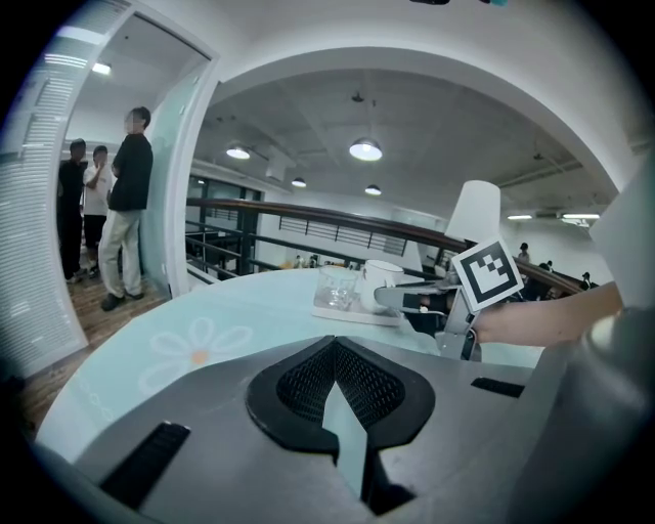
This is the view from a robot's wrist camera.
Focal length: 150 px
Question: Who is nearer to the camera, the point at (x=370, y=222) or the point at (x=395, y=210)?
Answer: The point at (x=370, y=222).

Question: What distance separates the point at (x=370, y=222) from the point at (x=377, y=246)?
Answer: 17.4 feet.

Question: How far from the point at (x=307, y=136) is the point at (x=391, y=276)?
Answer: 15.4 feet.

